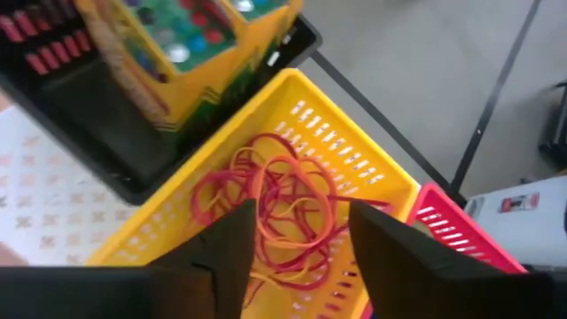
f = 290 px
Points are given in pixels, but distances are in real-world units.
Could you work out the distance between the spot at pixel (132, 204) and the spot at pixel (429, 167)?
roughly 173.7 cm
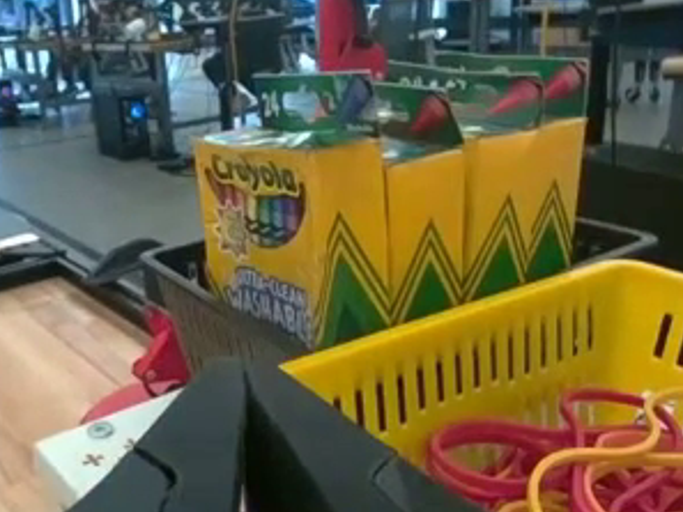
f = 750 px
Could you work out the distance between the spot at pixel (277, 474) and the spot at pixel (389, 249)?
roughly 15.1 cm
